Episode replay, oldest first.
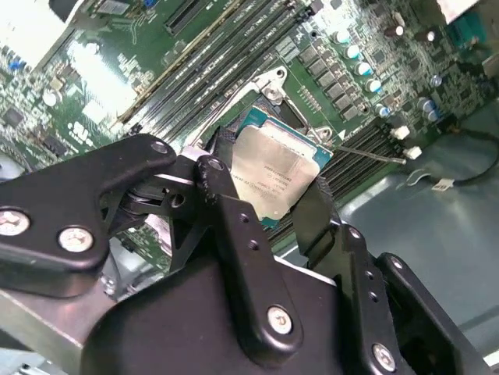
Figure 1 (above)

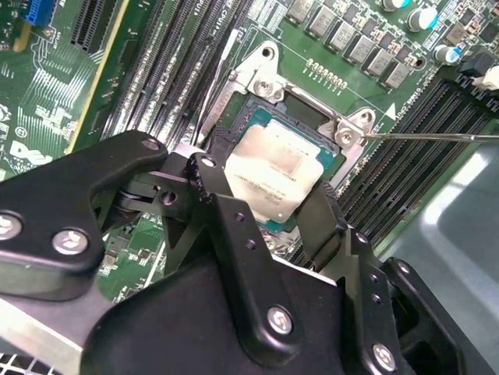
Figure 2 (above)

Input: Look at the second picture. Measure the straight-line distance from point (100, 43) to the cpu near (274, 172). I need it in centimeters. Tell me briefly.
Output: ~9.5 centimetres
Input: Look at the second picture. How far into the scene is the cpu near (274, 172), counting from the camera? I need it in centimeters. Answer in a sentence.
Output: The cpu near (274, 172) sits about 15.0 centimetres away.
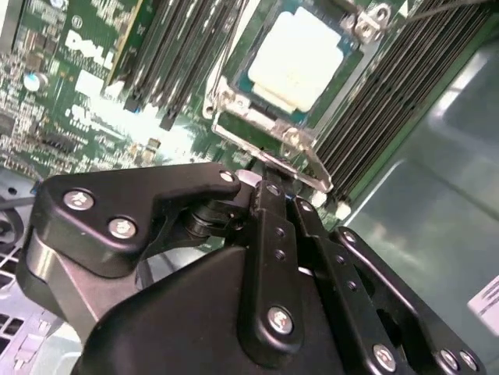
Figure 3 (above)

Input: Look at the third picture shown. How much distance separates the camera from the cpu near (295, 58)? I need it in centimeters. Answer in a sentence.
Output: Its depth is about 17.1 centimetres.
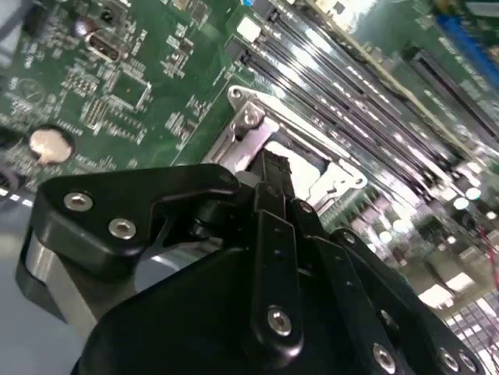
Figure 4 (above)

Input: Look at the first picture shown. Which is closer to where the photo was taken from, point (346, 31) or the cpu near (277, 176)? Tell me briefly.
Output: The cpu near (277, 176), it seems.
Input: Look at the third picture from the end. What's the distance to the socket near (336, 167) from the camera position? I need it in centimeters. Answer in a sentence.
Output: I'd estimate 16.0 centimetres.
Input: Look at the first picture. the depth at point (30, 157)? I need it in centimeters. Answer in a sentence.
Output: I'd say 23.4 centimetres.
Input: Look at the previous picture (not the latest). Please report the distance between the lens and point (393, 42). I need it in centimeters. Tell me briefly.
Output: Depth: 17.8 centimetres.
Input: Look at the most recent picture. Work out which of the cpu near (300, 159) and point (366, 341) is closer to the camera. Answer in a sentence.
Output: Point (366, 341) is nearer the lens.
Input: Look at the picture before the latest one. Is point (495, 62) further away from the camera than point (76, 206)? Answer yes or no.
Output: Yes.
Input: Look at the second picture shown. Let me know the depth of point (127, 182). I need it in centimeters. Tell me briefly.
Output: Roughly 9.8 centimetres from the viewpoint.
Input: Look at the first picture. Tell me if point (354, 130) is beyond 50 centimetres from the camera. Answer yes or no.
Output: No.
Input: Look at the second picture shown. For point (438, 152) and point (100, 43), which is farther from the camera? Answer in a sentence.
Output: My answer is point (438, 152).
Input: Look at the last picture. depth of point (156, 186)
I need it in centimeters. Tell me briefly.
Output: 9.2 centimetres.
